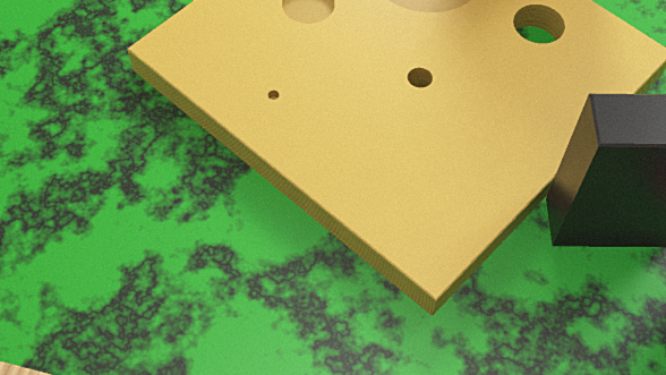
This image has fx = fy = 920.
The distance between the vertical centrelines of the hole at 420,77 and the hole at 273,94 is 2.2 inches.
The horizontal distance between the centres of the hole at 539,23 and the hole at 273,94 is 4.4 inches.
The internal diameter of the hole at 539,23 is 0.8 inches.
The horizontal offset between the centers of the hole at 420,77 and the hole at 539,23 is 2.3 inches.
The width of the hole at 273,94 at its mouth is 0.2 inches.
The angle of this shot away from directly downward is 32°.
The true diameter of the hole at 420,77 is 0.4 inches.
